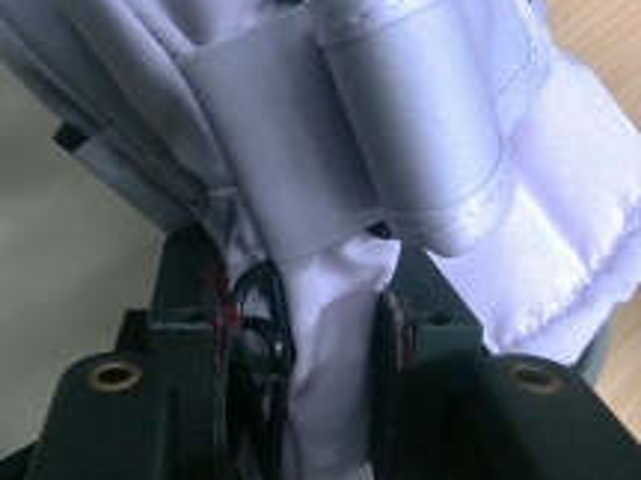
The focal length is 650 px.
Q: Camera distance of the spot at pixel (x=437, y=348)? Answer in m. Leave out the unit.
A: 0.079
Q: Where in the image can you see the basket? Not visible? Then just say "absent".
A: absent
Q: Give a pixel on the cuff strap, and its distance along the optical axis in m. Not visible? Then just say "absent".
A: (x=405, y=108), 0.071 m
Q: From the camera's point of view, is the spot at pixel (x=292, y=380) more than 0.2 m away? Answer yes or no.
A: No.
